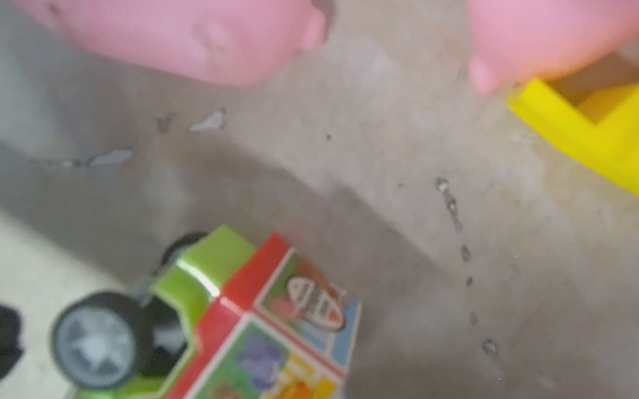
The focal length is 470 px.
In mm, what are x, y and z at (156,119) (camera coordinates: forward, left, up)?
(101, 31, 15)

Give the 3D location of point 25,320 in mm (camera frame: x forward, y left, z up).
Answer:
(117, 59, -22)

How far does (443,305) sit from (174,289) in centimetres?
4.9

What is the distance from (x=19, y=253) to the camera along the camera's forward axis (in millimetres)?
115

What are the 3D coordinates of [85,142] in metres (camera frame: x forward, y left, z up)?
(0.106, 0.045, 0.011)

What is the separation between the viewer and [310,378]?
0.077 m

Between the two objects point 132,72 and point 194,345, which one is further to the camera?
point 132,72

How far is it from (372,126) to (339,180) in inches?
0.47

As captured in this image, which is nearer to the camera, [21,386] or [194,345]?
[194,345]

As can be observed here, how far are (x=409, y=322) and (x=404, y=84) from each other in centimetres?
4.4

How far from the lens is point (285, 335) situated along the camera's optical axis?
0.074 m

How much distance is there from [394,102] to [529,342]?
0.168ft

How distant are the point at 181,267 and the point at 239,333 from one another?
0.012m

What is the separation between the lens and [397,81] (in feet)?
0.285

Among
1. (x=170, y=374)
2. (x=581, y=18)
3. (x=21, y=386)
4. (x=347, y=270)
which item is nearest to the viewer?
(x=581, y=18)

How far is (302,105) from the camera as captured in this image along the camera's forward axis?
9.3 cm

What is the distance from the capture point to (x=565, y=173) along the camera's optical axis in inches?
3.22

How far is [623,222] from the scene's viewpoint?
8.1 centimetres

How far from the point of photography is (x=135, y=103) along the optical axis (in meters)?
0.102

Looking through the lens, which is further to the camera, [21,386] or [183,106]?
[21,386]

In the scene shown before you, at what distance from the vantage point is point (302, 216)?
9.7cm

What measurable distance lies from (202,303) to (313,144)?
0.035 m

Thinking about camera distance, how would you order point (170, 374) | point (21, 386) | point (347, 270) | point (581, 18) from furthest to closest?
point (21, 386) > point (347, 270) > point (170, 374) > point (581, 18)
